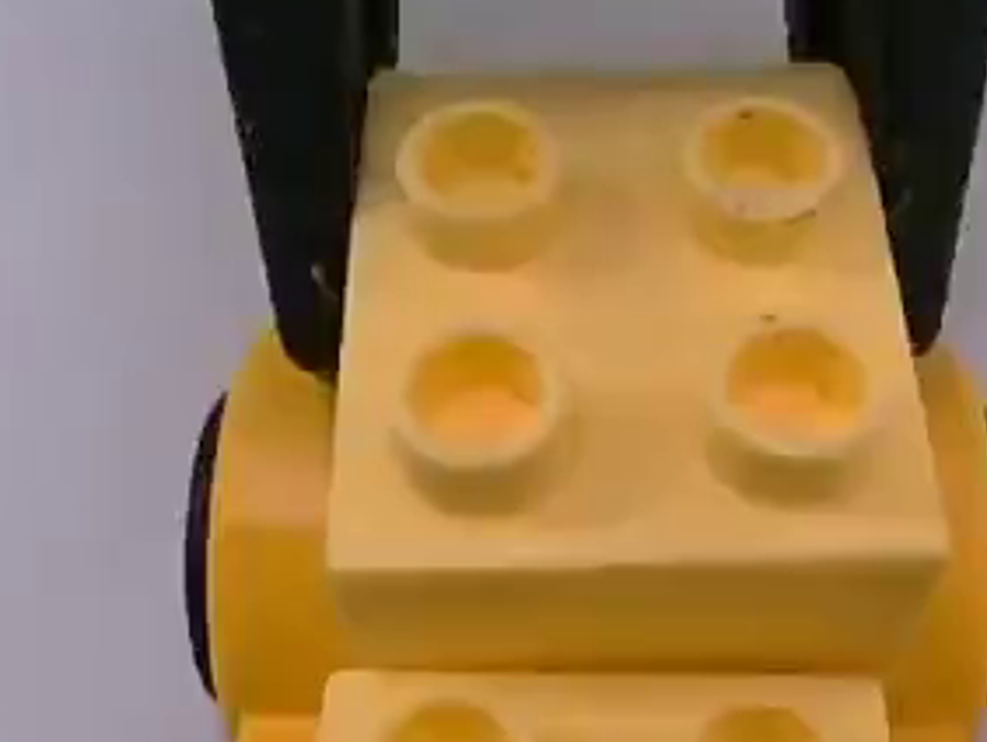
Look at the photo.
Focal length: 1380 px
### If a cloth were dragged sideways across the view toward the right, which would be the final one it met, the black wheel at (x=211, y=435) or the block at (x=631, y=446)? Format: JSON
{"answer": "the block"}

### Turning the picture 90 degrees clockwise into portrait, which half would hold the black wheel, the bottom or top? Format: JSON
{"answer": "top"}

